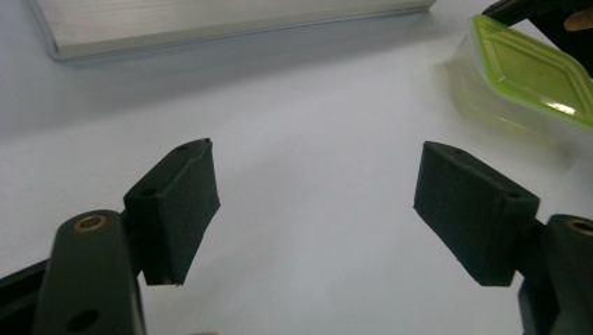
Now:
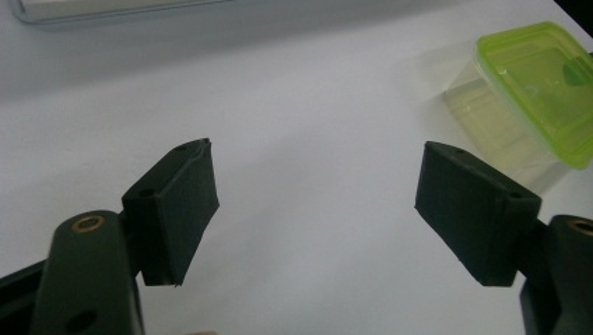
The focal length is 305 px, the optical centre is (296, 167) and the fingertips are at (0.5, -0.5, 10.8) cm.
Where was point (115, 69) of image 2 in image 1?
[134, 100]
